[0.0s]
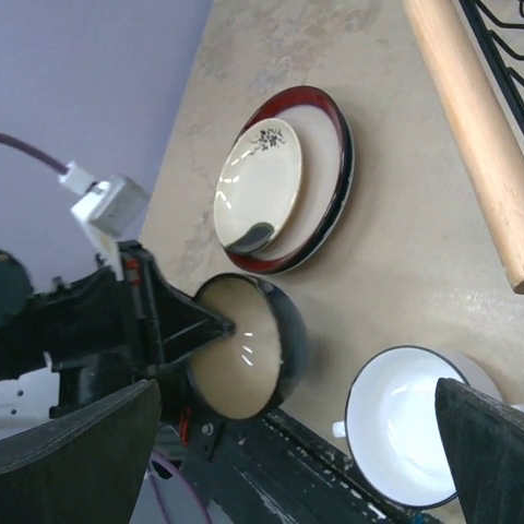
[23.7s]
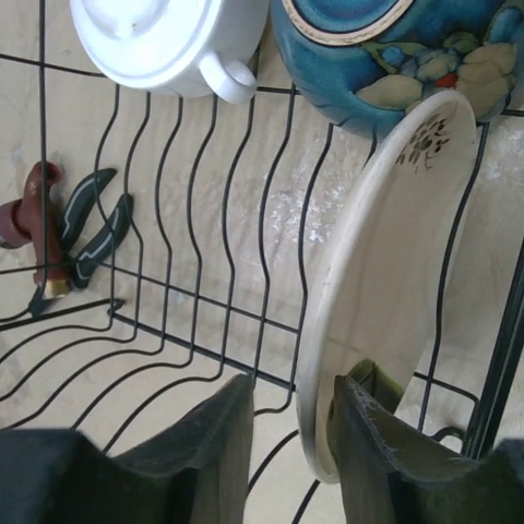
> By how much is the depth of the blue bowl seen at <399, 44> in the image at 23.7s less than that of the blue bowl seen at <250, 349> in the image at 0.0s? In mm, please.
263 mm
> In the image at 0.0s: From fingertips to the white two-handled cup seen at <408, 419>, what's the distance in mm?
228 mm
